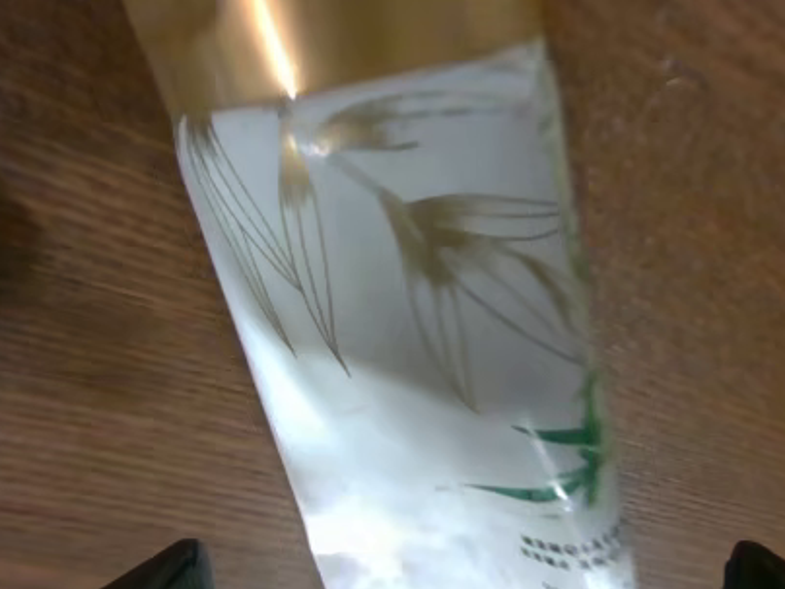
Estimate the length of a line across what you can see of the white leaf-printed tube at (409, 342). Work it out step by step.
Physical span ≈ 6.5 cm
Edges: (252, 368), (584, 314)
Span in the image = sqrt((584 - 252)^2 + (368 - 314)^2) = 336 px
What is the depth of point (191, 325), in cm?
11.0
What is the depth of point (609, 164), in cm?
12.5
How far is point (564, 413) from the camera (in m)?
0.128
